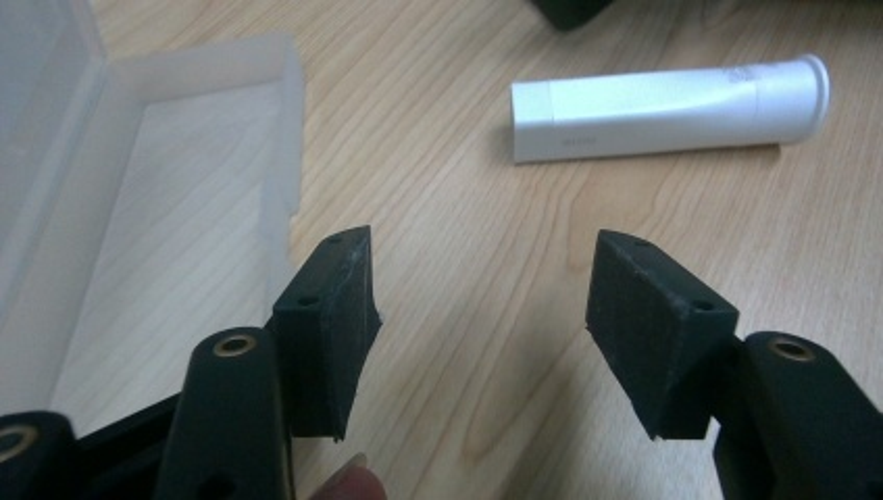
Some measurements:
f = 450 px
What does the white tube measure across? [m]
0.024 meters

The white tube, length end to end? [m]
0.090 meters

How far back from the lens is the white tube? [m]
0.135 meters

